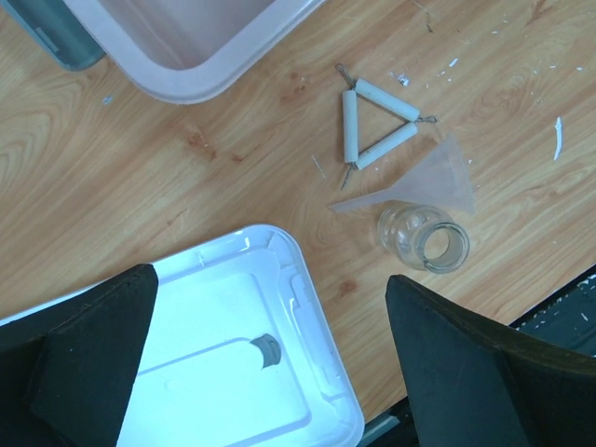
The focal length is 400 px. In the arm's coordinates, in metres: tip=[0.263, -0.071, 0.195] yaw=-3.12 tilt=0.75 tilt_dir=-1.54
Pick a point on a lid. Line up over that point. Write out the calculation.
Lid: pixel (243, 382)
Spot straight below the gripper: (274, 225)
Error right in the image ≈ -0.024 m
Error up in the image ≈ -0.140 m
Image right, in the arm's axes = (cos(yaw), sin(yaw)) = (cos(-3.12), sin(-3.12)) = (-1.000, -0.022)
Image up, in the arm's axes = (-sin(yaw), cos(yaw)) = (0.022, -1.000)
Move = error right × image right + error up × image up = -0.024 × (-1.000, -0.022) + (-0.140) × (0.022, -1.000) = (0.021, 0.141) m
Goal = tip + move = (0.263, -0.071) + (0.021, 0.141) = (0.284, 0.070) m
Length of the move = √(0.021² + 0.141²) = 0.143 m
Already lined up (within 0.02 m)? 0.143 ≥ 0.02, so no
